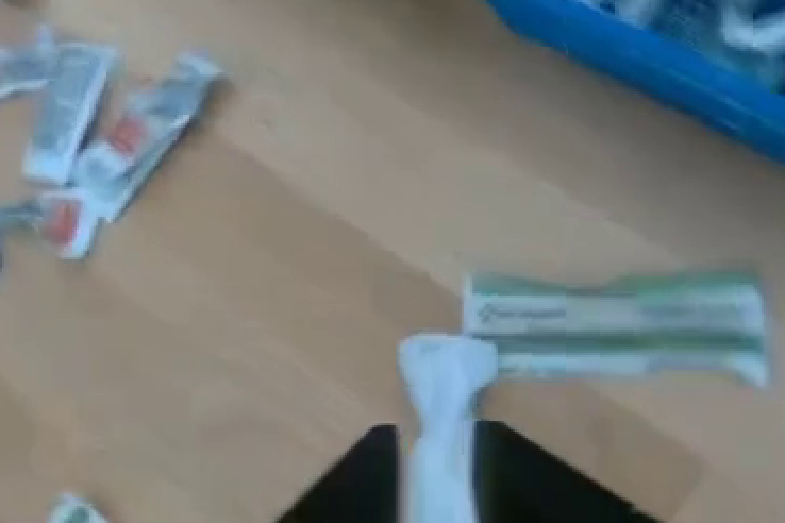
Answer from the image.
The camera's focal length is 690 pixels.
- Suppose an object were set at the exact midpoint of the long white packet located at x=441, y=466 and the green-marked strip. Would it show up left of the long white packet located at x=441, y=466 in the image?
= no
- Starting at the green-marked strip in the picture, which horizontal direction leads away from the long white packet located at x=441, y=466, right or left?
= right
